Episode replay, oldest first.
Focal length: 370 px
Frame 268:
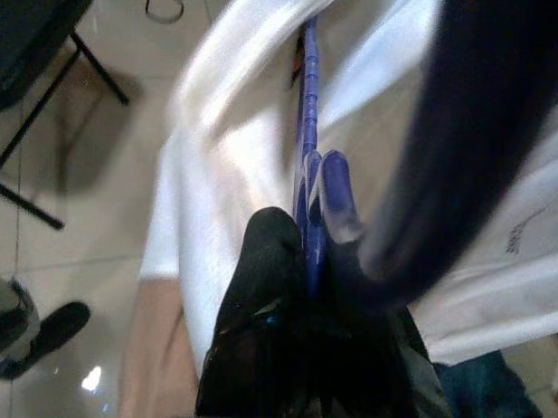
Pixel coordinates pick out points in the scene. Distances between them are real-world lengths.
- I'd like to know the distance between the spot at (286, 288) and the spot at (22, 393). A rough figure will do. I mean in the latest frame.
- About 86 cm
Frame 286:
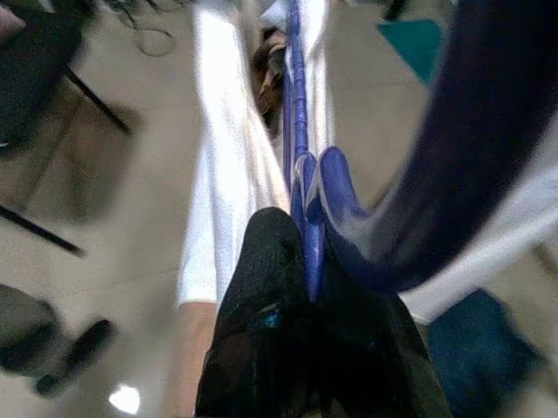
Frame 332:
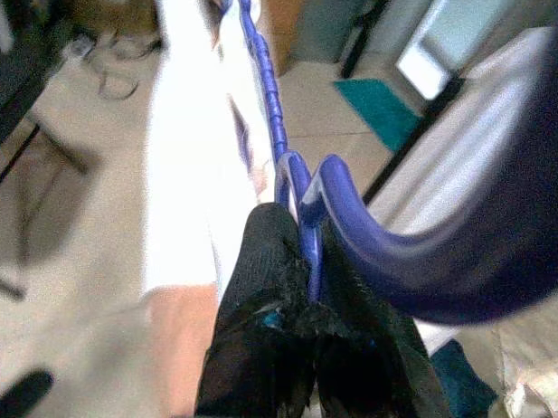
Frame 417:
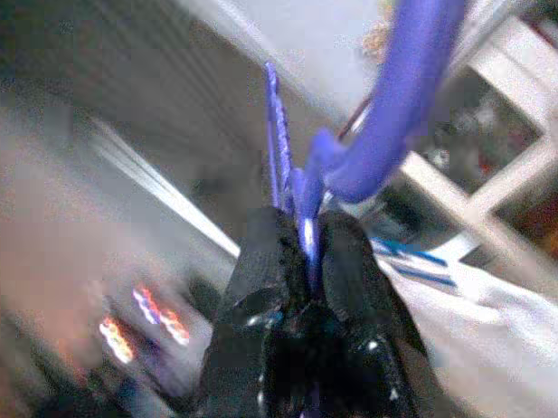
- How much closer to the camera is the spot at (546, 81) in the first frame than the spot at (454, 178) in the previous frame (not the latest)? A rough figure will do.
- 47 cm
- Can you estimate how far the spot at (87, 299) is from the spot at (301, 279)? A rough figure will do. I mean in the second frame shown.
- About 93 cm
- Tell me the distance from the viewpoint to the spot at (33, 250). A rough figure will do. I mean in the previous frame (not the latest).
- About 91 cm
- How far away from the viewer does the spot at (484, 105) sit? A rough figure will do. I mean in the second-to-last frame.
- About 51 cm
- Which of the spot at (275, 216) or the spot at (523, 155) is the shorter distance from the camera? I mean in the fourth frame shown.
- The spot at (275, 216)
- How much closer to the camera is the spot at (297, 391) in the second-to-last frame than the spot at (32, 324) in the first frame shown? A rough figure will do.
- 47 cm
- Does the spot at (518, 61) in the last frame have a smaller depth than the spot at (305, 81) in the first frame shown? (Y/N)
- N
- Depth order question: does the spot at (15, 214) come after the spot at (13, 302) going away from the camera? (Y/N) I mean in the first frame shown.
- Y
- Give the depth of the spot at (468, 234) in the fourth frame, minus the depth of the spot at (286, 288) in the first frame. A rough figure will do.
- 95 cm
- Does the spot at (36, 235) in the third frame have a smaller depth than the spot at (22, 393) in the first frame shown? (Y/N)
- N
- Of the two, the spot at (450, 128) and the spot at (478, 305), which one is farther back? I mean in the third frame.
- The spot at (450, 128)
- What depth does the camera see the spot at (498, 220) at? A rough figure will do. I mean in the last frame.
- About 95 cm
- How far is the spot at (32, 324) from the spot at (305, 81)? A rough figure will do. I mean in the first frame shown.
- About 59 cm
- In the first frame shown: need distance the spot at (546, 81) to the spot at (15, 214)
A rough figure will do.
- About 101 cm
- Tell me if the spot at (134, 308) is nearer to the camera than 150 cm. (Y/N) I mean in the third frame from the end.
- Y
